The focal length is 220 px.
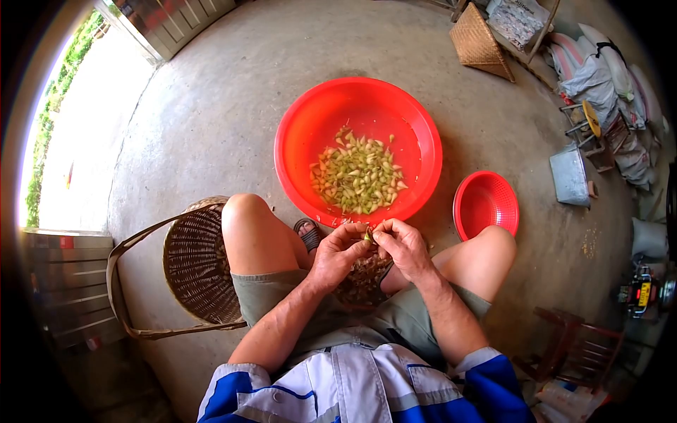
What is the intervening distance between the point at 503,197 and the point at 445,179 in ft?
0.948

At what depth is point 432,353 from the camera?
0.366 meters

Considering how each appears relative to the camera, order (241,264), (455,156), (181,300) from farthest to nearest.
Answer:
(455,156) → (181,300) → (241,264)

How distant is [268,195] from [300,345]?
61.6cm

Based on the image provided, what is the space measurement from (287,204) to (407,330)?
62.8cm

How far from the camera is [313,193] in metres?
0.786

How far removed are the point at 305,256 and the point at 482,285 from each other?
1.277 ft

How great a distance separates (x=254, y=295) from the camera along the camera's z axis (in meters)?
0.343

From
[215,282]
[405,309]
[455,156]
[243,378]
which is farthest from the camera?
[455,156]

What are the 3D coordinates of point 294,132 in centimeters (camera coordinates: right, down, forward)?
(-21.6, -30.2, 73.6)

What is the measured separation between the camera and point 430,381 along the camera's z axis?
196mm

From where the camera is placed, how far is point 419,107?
71.3 centimetres

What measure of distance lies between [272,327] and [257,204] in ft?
0.736

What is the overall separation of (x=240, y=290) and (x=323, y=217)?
362 millimetres

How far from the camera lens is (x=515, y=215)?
752mm

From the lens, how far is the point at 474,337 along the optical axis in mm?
295

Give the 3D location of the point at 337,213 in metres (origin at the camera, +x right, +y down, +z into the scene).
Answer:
(-0.059, -0.004, 0.765)

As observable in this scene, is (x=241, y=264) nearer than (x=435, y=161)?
Yes

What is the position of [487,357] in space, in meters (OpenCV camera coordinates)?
(0.233, 0.249, 0.262)

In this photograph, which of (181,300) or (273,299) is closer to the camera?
(273,299)

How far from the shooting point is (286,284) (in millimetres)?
379

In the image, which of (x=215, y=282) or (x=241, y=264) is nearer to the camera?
(x=241, y=264)

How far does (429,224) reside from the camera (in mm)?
847
